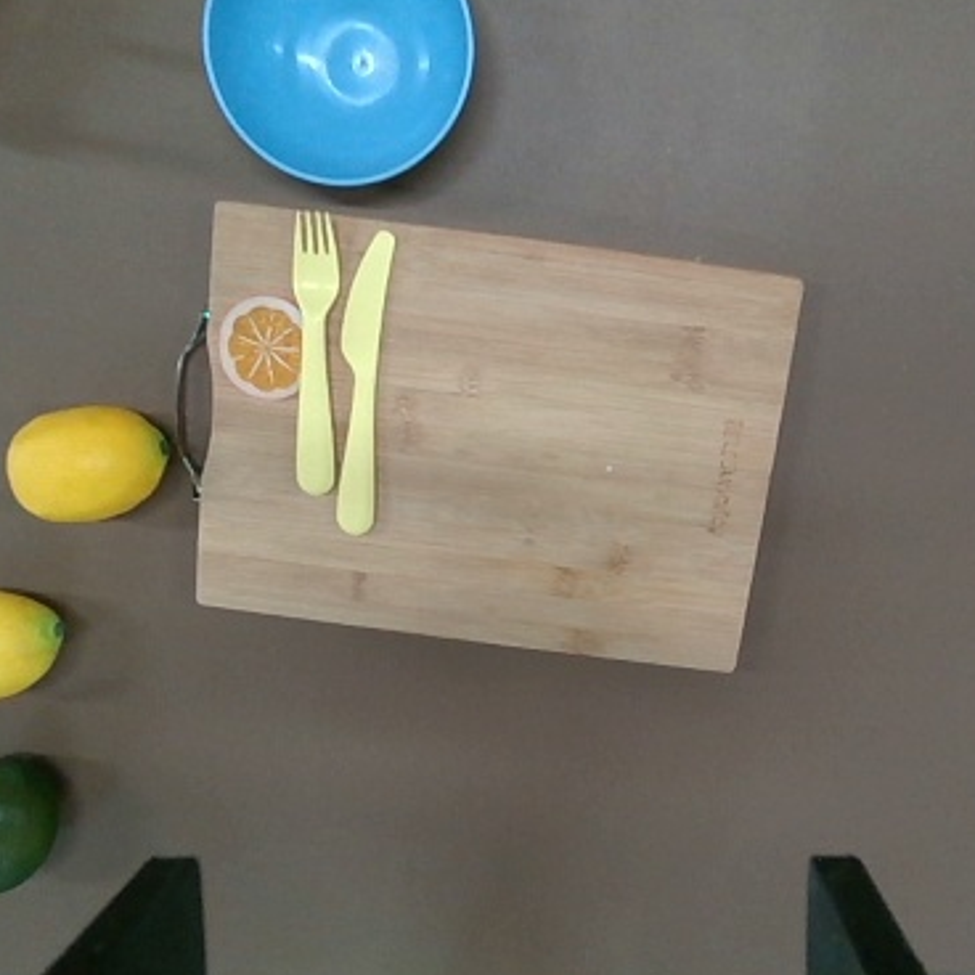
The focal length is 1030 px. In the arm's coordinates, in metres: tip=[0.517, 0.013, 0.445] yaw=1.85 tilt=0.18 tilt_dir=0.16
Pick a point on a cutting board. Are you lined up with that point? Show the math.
Cutting board: at (578, 401)
Spot straight below the gripper: (569, 396)
Offset right in the image ≈ 0.005 m
Offset up in the image ≈ -0.002 m
Image right, in the arm's axes = (cos(yaw), sin(yaw)) = (cos(1.85), sin(1.85)) = (-0.276, 0.961)
Image up, in the arm's axes = (-sin(yaw), cos(yaw)) = (-0.961, -0.276)
Move = offset right * image right + offset up * image up = 0.005 * (-0.276, 0.961) + (-0.002) * (-0.961, -0.276) = (0.001, 0.005) m
New position = tip + move = (0.517, 0.013) + (0.001, 0.005) = (0.518, 0.018) m
Distance to move = sqrt(0.001^2 + 0.005^2) = 0.005 m
Lined up (within 0.02 m)? 0.005 < 0.02, so yes
